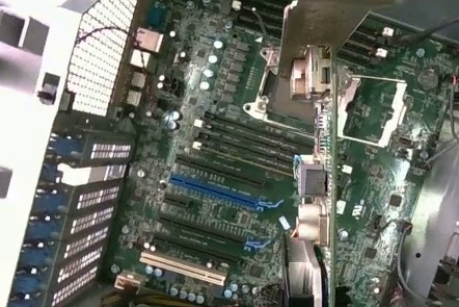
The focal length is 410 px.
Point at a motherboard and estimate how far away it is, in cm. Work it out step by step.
Location: (212, 199)
Endpoints: (122, 112), (417, 193)
Span in the image = sqrt((417 - 122)**2 + (193 - 112)**2) = 306 px
Real span ~ 30.0 cm
Depth = focal length * real span / span in the image = 410 * 30.0 / 306 = 40.2 cm
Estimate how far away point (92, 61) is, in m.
0.31
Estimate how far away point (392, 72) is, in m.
0.40
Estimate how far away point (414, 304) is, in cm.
41.3
